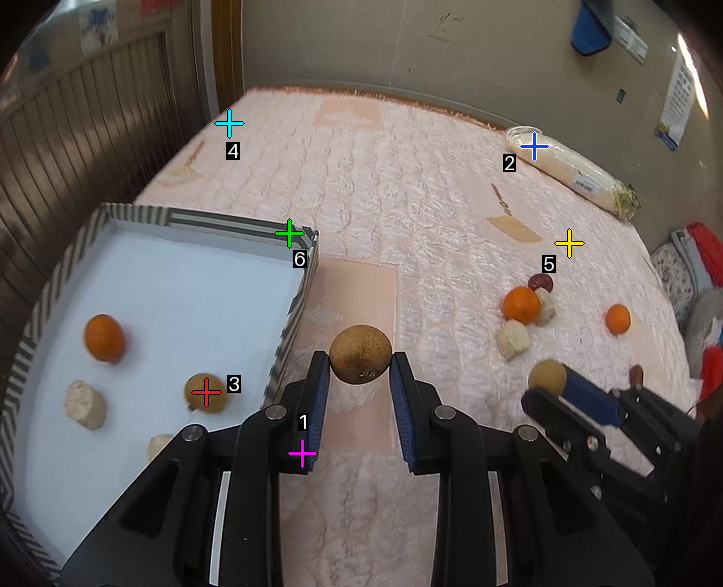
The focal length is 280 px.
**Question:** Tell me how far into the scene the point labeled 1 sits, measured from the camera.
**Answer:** 2.7 inches

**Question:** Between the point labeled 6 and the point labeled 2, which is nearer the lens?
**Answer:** the point labeled 6

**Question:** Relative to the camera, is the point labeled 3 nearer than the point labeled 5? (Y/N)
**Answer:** Y

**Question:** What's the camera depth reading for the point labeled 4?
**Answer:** 13.3 inches

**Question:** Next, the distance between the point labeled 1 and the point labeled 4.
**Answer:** 17.6 inches

